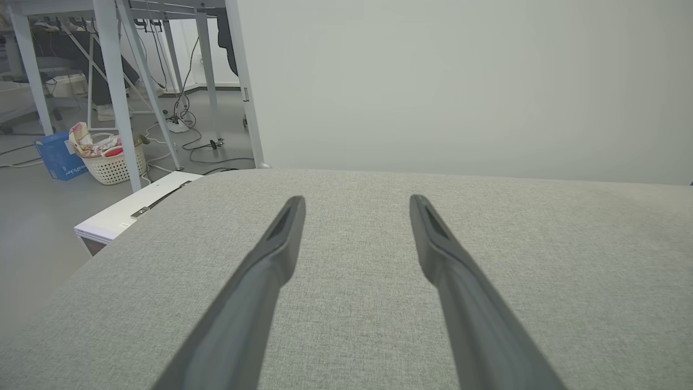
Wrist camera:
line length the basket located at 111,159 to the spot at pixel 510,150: 1571 mm
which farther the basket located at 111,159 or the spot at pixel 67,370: the basket located at 111,159
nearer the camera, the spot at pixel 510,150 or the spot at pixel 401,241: the spot at pixel 401,241
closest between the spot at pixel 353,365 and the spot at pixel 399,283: the spot at pixel 353,365
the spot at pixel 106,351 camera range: 206 mm
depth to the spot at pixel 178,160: 1321 mm
